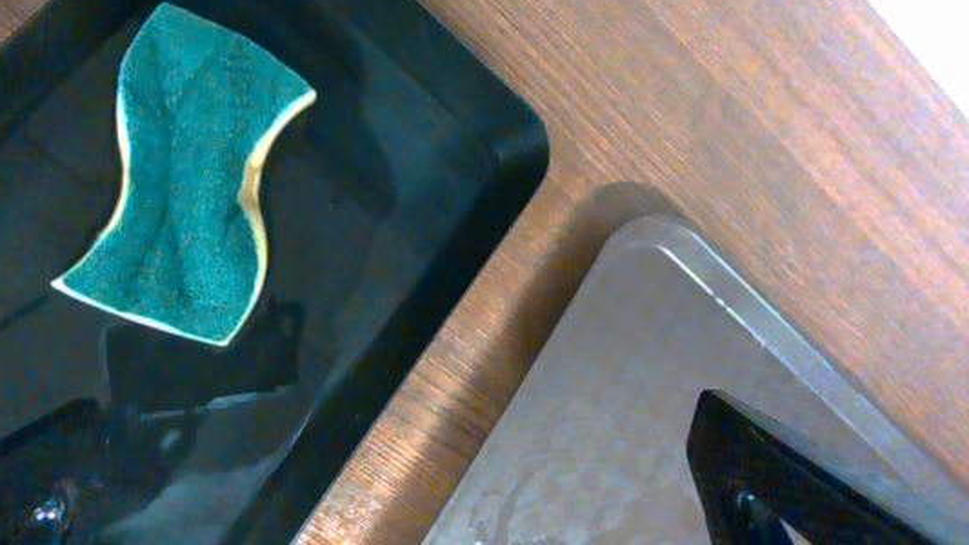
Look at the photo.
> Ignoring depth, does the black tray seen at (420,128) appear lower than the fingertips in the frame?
no
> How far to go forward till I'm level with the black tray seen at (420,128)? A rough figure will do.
21 centimeters
